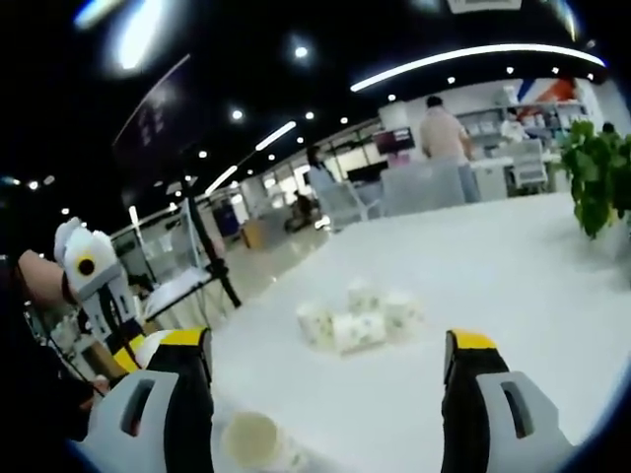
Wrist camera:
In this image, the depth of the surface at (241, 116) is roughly 3.188 metres.
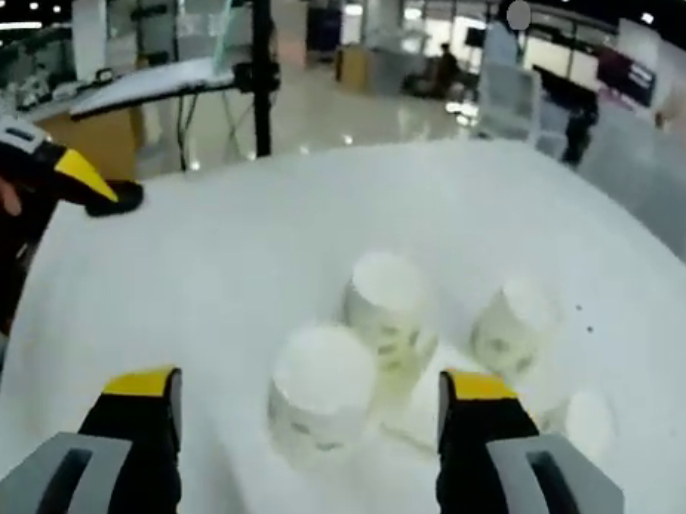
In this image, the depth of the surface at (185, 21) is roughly 3.898 metres.
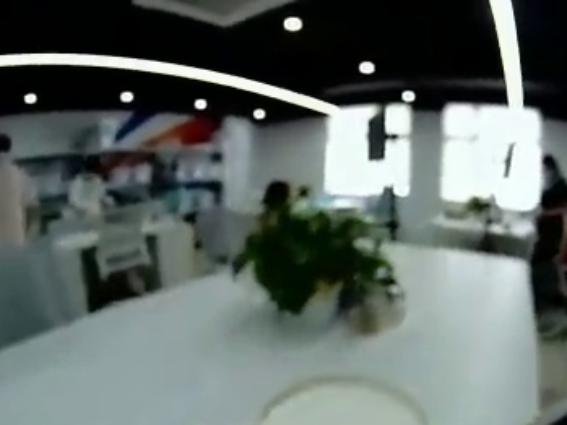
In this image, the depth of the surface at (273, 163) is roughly 6.682 metres.
